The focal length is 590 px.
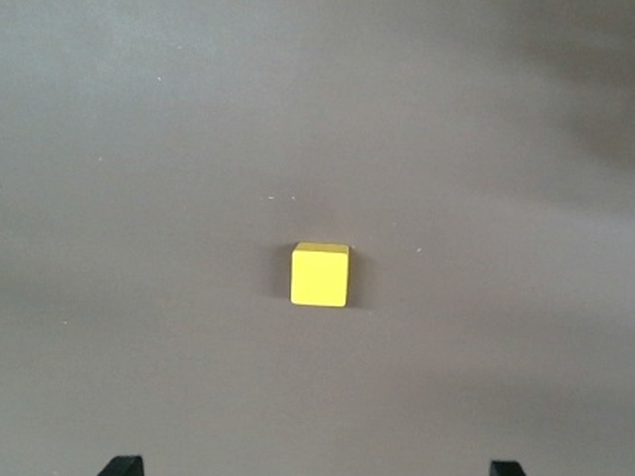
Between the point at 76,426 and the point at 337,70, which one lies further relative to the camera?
the point at 76,426

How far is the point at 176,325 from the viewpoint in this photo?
1.946ft

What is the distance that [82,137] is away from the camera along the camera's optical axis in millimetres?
572

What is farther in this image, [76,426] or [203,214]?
[76,426]

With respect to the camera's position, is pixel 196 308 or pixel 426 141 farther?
pixel 196 308

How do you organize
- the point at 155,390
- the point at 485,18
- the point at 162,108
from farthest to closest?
the point at 155,390 > the point at 162,108 > the point at 485,18

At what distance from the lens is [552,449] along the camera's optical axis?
579 mm

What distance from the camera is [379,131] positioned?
547 mm

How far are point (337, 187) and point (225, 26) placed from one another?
0.579 ft

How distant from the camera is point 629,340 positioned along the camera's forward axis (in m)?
0.555

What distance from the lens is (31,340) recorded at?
23.97 inches

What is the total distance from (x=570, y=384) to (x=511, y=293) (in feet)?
0.374

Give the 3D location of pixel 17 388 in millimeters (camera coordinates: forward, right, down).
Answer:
(618, -308, 156)

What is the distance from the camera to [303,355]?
0.587 meters

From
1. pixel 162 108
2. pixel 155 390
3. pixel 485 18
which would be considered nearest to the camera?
pixel 485 18

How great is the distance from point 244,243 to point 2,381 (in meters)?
0.294

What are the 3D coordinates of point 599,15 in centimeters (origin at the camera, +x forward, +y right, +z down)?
(51.4, 25.3, -20.0)

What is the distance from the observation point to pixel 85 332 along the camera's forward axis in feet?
1.976

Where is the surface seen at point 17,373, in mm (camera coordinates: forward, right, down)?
(616, -306, 139)

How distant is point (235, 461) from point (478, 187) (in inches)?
14.71

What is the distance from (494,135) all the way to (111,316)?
41.2 centimetres

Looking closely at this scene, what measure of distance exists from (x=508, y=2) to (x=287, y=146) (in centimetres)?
23.8

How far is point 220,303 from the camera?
23.07 inches
